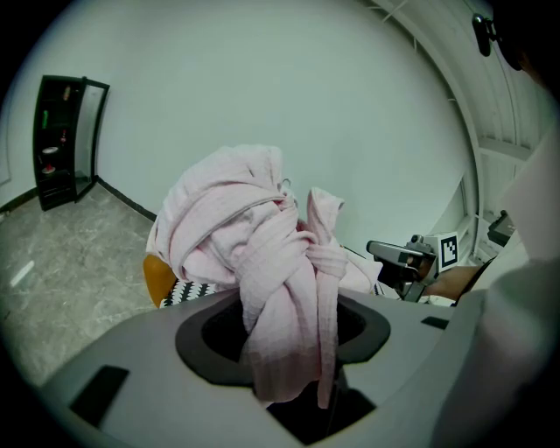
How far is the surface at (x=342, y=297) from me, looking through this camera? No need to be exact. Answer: 8 centimeters, roughly.
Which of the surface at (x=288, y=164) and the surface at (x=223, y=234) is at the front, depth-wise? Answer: The nearer one is the surface at (x=223, y=234).
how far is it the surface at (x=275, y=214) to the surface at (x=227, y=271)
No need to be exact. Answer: Approximately 6 centimeters.
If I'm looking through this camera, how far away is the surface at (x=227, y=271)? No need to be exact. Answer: Its depth is about 10 centimeters.
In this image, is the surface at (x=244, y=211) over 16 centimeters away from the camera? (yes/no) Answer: No
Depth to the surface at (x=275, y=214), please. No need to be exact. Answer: I'd estimate 10 centimeters.
